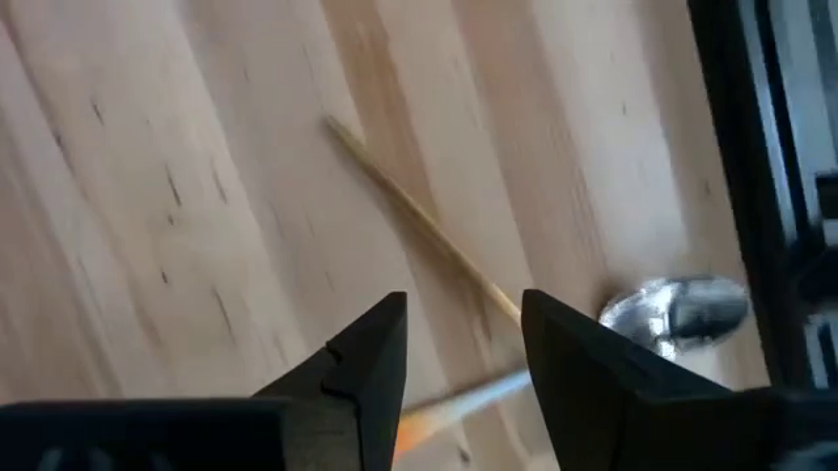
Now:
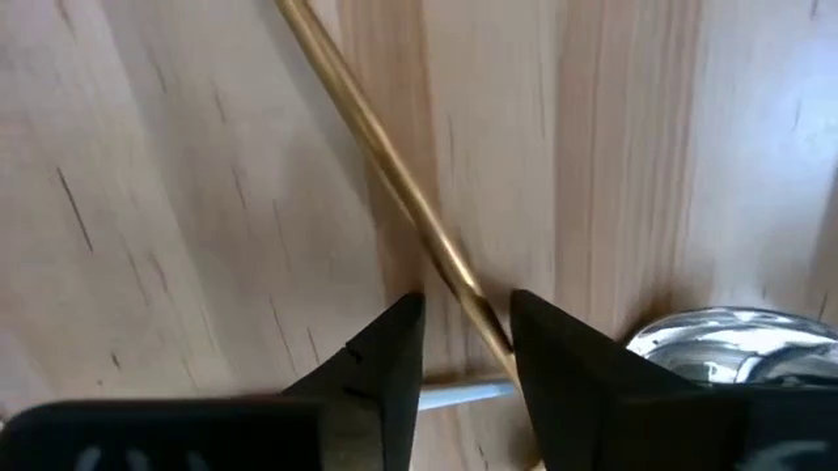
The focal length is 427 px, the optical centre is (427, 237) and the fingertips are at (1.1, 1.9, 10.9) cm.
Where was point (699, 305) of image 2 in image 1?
[632, 286]
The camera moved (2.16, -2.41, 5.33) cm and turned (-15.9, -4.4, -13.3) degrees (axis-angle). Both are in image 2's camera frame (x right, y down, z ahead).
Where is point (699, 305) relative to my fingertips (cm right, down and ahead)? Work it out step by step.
Same point in image 1: (632, 286)
Lens distortion: small
Without the rotation = (632, 286) rotated by (15.9, 4.4, 13.3) degrees = (668, 219)
Shift in y = 219 - 305 = -86 px
Pixels from centre = 219 - 237 = -18 px
Depth = (focal length × move down - pixels from centre × move ahead) / shift = (427 × (-2.41) - (-18) × 5.33) / (-86) = (-1029.07 - (-95.94)) / (-86) = -933.13 / (-86) = 10.9 cm
Right of the camera = (x - centre x) × depth / focal length = (699 - 427) × 10.9 / 427 = 6.9 cm
Down from the camera = (y - centre y) × depth / focal length = (305 - 237) × 10.9 / 427 = 1.7 cm
Offset = (right, down, depth) - fingertips = (6.9, 1.7, 10.9) - (1.1, 1.9, 10.9) = (5.8, -0.2, 0.0) cm
If I closed now, would that point be between the fingertips? no
